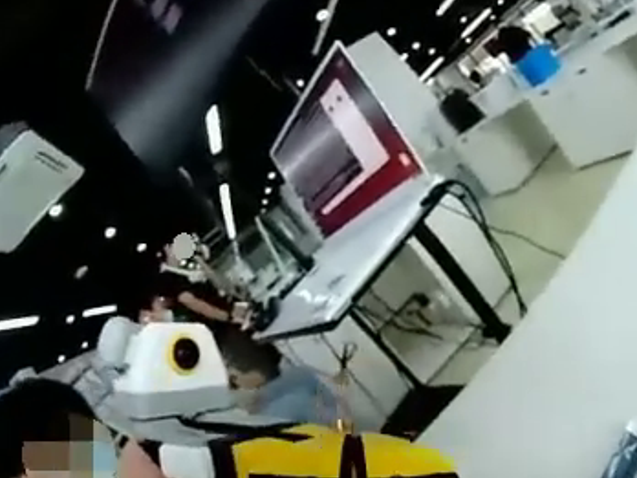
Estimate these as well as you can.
In terms of distance to the camera, between the big red-screened monitor near x=346, y=127 and point x=579, y=325 the larger belongs to the big red-screened monitor near x=346, y=127.
Of point x=539, y=233 and point x=423, y=143, the one nearer the lens is point x=539, y=233.
The distance separating point x=539, y=233 and point x=399, y=70 is roughly 2.7 m.
Point x=593, y=147 and the big red-screened monitor near x=346, y=127 sit about 2.6 m from each other.
Point x=511, y=317 appears at a camera distance of 1.7 m.
For point x=593, y=147 versus point x=399, y=70, closer to the camera is point x=593, y=147.
The depth of point x=630, y=136 is 1.9 m.
